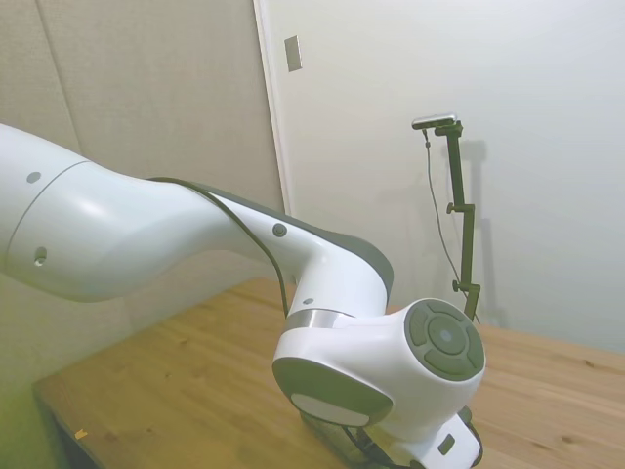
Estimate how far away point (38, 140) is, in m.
0.300
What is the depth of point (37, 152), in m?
0.285
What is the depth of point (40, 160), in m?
0.281
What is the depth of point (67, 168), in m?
0.288
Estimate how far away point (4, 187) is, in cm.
26.5
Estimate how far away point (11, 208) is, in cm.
26.4
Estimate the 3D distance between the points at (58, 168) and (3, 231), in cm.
5.6
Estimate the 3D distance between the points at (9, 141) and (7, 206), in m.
0.054
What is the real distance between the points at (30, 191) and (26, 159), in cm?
2.7
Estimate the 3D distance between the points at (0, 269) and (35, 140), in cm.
10.1
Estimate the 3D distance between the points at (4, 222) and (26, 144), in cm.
6.3
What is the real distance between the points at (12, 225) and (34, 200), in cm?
2.2
